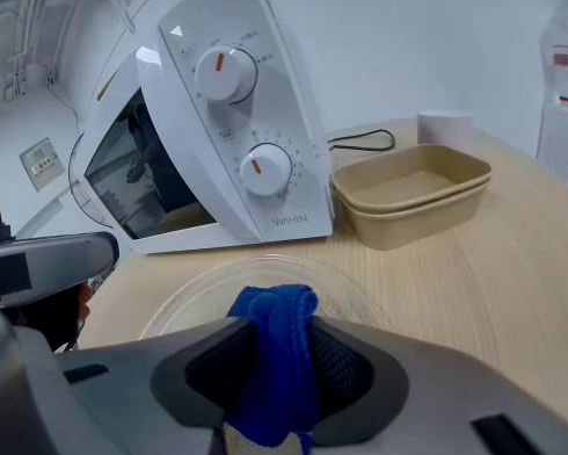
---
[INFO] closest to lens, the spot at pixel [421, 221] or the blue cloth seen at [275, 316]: The blue cloth seen at [275, 316]
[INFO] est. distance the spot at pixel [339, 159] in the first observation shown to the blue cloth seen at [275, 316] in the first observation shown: 15.0 inches
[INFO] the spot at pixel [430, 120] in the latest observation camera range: 6.9 inches
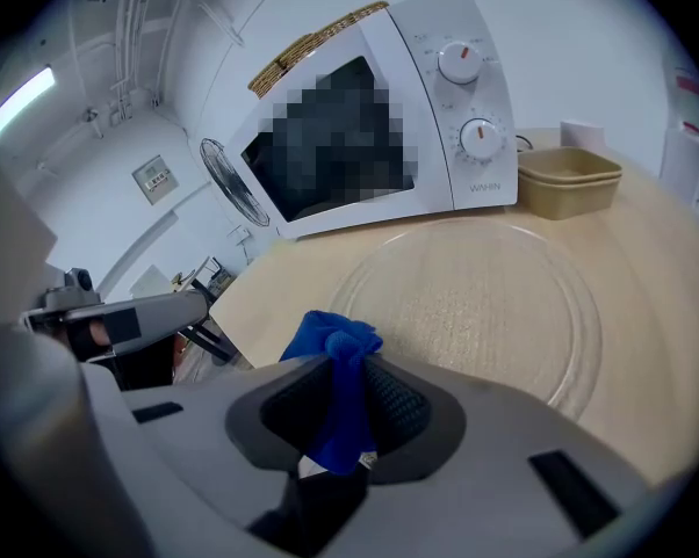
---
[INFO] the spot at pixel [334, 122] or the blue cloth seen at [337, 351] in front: The blue cloth seen at [337, 351]
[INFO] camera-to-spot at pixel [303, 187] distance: 10.7 inches
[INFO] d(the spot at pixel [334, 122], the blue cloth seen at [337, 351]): 9.8 inches
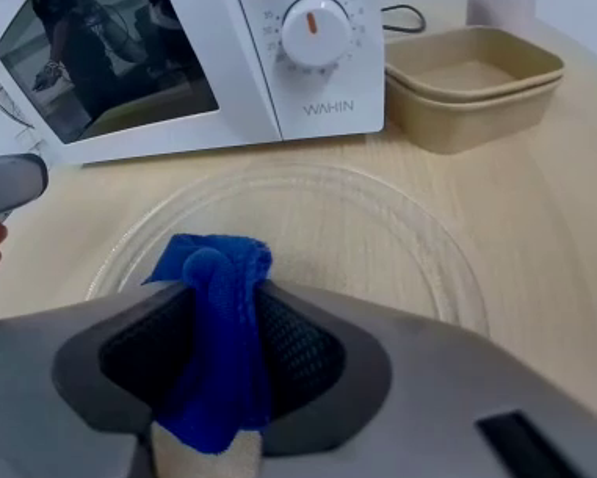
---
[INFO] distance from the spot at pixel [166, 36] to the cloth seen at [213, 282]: 6.6 inches
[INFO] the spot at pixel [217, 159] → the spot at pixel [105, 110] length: 5.3 inches
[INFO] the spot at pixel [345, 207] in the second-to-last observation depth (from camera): 10.6 inches
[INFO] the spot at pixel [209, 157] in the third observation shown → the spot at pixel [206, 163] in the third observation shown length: 0.4 inches
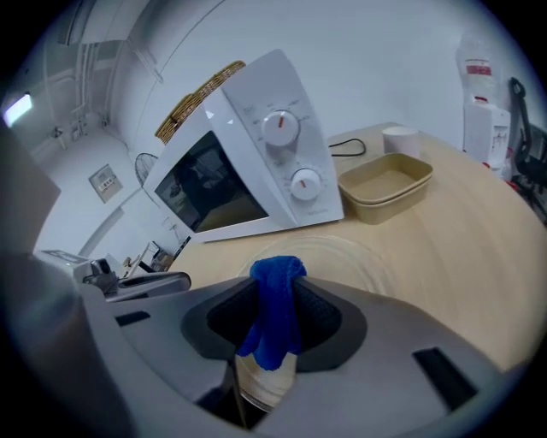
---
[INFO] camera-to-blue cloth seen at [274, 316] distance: 3.3 inches
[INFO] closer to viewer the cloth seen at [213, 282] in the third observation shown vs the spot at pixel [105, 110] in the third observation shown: The cloth seen at [213, 282] in the third observation shown
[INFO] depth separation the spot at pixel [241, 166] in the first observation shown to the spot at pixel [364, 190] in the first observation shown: 3.7 inches
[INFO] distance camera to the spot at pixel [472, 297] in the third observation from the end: 5.2 inches
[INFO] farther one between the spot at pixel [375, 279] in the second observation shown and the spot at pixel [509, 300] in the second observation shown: The spot at pixel [375, 279] in the second observation shown
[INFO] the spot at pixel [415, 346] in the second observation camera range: 5.1 inches
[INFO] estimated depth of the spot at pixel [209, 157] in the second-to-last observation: 8.5 inches
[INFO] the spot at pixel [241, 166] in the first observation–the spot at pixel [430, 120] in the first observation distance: 9.9 inches
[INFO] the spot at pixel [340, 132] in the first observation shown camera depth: 25.1 inches
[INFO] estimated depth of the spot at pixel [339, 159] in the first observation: 15.2 inches
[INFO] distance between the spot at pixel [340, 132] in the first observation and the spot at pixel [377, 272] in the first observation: 25.9 inches
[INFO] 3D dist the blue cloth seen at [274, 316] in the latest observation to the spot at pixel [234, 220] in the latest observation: 8.5 inches
